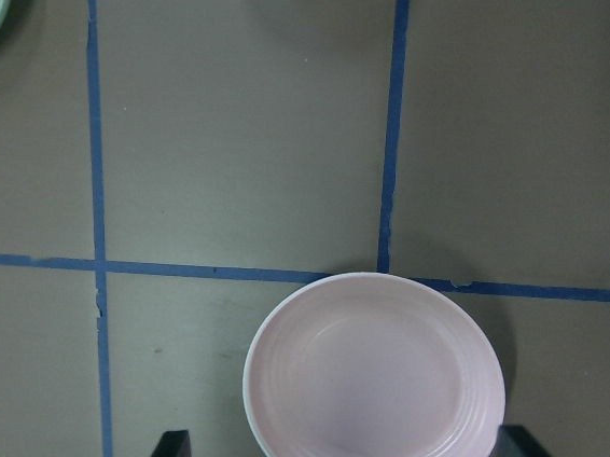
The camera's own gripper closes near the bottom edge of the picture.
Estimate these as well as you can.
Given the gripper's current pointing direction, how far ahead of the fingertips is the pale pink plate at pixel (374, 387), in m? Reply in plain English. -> In the gripper's forward direction, the gap from the tips to the pale pink plate at pixel (374, 387) measures 0.256 meters.
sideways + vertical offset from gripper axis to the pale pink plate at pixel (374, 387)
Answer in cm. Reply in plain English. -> Aligning the claw with the pale pink plate at pixel (374, 387) in the gripper's frame takes 4.7 centimeters right and 7.9 centimeters down.
